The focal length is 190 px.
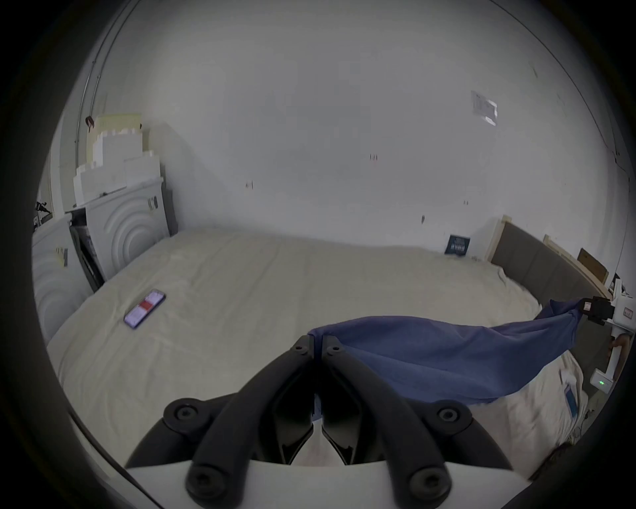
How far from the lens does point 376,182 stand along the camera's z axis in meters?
0.89

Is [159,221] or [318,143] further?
[159,221]

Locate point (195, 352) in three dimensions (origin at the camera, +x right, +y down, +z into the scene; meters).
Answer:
(-0.288, 0.229, 0.340)

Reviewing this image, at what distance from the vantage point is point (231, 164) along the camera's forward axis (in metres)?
0.90

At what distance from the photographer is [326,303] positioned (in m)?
0.55

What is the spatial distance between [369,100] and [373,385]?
105.6cm

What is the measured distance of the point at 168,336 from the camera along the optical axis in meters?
0.36

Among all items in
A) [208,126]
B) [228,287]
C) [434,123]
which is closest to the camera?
[228,287]

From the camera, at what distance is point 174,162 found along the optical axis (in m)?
0.90

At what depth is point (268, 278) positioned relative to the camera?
0.64m

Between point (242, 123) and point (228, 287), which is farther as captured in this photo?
point (242, 123)

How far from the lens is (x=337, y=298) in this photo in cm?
57.5

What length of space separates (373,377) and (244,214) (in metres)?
1.11

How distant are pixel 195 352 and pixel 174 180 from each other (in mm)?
1175

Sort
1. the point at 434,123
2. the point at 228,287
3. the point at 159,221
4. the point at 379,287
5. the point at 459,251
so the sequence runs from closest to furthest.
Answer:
the point at 228,287, the point at 379,287, the point at 434,123, the point at 159,221, the point at 459,251

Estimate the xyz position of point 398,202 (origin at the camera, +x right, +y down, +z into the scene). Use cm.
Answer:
(43.0, -28.4, 92.7)

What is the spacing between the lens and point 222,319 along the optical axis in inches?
17.55

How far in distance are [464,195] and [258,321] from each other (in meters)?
1.21

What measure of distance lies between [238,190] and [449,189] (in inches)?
47.26

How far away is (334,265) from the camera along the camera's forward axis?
757mm

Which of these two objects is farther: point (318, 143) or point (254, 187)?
point (254, 187)

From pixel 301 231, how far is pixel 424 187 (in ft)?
2.38

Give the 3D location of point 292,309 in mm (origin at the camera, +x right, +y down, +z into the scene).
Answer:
(-75, 155, 514)
